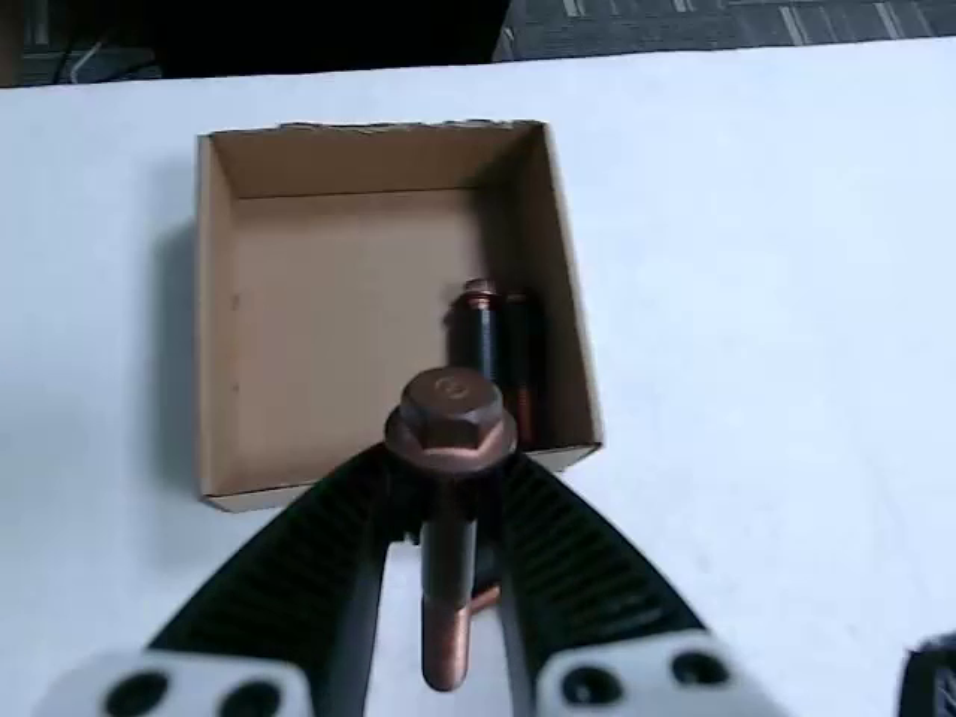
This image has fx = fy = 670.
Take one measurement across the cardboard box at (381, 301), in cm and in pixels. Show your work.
True size ~ 16.0 cm
Endpoints: (197, 325), (573, 277)
Size in the image = sqrt((573 - 197)**2 + (325 - 277)**2) = 379 px
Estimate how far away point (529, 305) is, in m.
0.337
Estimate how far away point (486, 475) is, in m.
0.116
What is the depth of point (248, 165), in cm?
32.4
